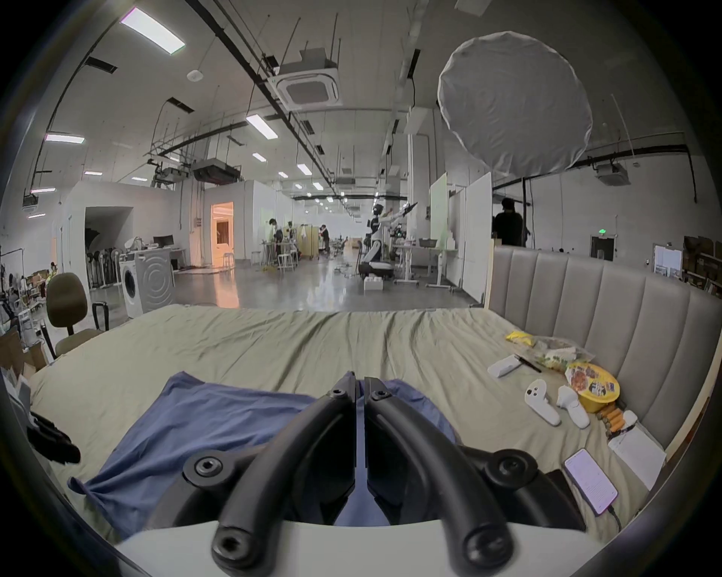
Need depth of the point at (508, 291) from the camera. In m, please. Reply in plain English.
The point at (508, 291) lies at roughly 0.85 m from the camera.
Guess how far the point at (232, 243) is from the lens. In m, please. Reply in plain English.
Seen from the camera, the point at (232, 243) lies at a depth of 6.59 m.
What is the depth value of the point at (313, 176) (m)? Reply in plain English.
The point at (313, 176) lies at roughly 7.23 m from the camera.
